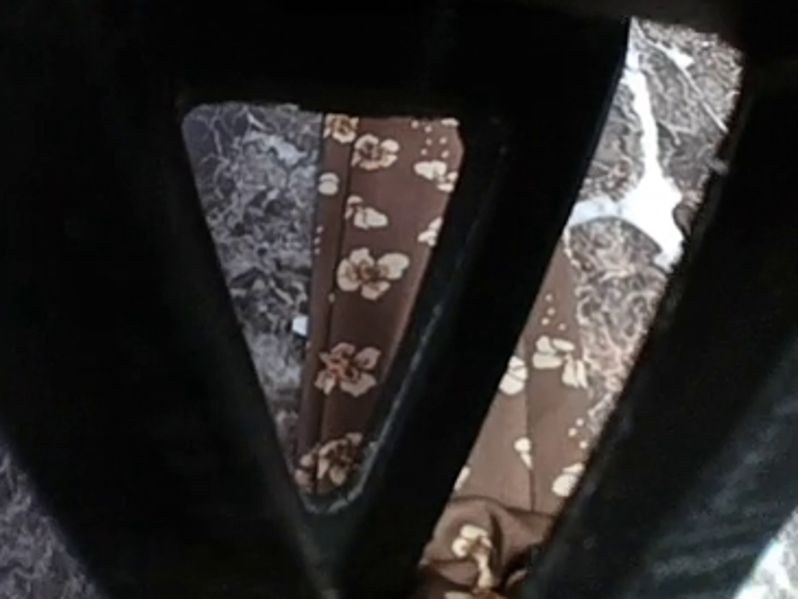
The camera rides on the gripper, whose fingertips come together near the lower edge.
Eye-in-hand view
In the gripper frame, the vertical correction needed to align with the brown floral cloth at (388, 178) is 2.9 centimeters up.
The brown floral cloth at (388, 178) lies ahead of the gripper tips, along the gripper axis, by 7.6 centimeters.
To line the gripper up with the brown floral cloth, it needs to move 0.7 centimeters to the left.
